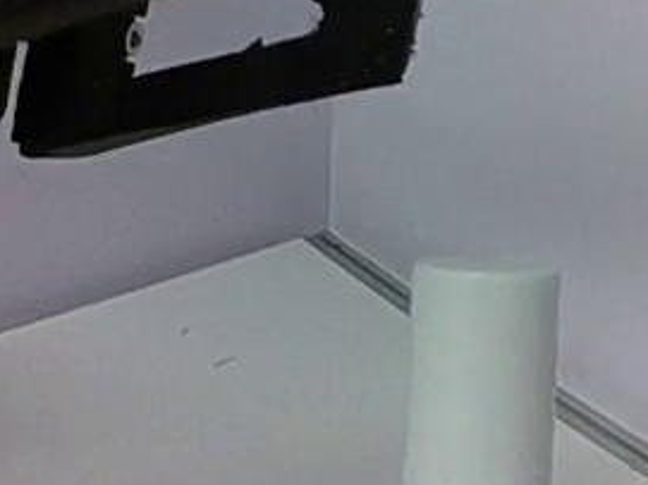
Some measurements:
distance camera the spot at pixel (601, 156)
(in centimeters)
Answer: 62.6
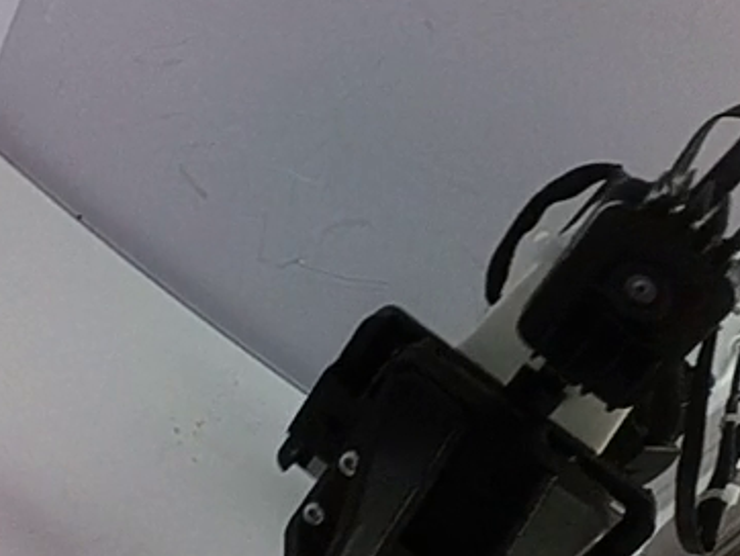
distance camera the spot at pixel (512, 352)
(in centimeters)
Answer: 18.3
